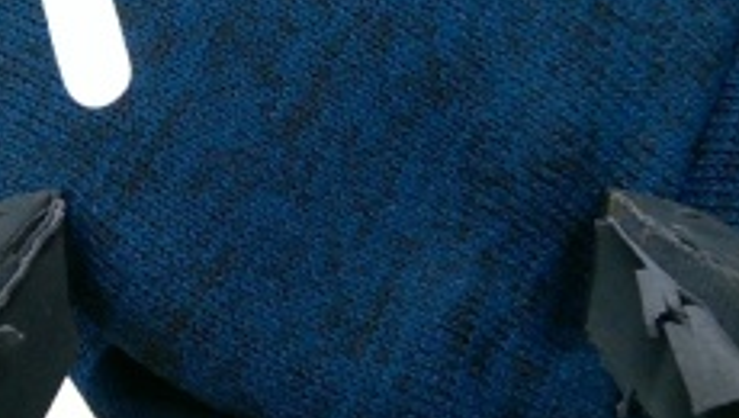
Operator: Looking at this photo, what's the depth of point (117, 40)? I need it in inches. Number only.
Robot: 3.9
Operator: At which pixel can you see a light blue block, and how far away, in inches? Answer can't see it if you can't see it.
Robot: can't see it
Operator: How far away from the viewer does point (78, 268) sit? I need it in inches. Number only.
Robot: 3.6
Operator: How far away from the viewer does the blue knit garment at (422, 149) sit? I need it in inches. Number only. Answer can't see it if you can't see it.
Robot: 4.0
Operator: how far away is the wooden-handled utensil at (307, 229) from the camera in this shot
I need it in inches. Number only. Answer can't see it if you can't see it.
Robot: can't see it
